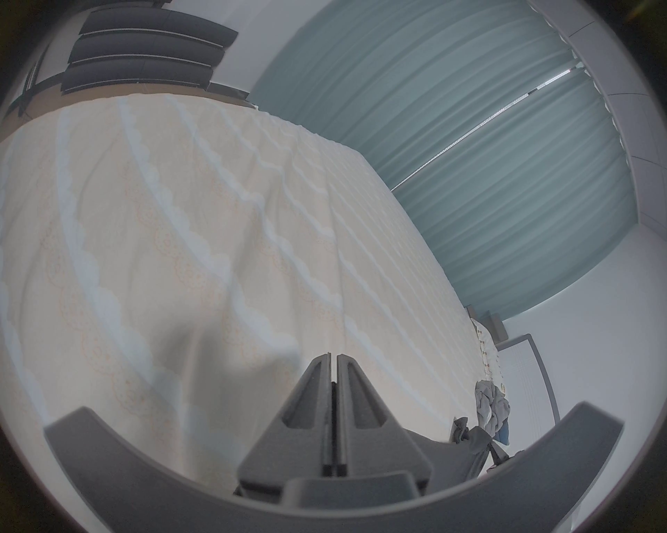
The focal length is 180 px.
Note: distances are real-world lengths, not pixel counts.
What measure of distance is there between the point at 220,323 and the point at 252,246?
0.235 feet

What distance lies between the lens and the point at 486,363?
0.872 metres

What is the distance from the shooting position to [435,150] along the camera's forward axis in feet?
3.515

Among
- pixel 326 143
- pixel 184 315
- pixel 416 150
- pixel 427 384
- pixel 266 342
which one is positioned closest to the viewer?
pixel 184 315

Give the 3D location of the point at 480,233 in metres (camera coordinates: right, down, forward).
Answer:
(1.213, -0.272, 1.208)

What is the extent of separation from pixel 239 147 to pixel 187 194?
12.4cm

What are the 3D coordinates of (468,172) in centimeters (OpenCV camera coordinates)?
(101.2, -69.6, 104.8)

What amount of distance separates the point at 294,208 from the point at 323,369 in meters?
0.192

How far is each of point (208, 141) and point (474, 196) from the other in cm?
160.0

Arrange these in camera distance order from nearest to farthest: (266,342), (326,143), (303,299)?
(266,342) → (303,299) → (326,143)

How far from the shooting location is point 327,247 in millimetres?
225

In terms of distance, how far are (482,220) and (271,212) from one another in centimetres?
162.1

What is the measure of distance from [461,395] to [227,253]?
60.7cm

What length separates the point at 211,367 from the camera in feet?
0.279

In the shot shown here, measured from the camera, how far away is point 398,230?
57.9 cm

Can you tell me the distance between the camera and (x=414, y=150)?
112.5 cm

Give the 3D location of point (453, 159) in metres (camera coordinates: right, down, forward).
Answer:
(0.885, -0.787, 1.050)

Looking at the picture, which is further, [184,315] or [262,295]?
[262,295]

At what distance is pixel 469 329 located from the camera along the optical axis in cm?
91.2

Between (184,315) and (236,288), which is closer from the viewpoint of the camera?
(184,315)

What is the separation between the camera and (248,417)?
0.277ft

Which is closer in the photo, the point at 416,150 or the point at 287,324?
the point at 287,324

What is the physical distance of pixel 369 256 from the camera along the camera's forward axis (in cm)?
30.8
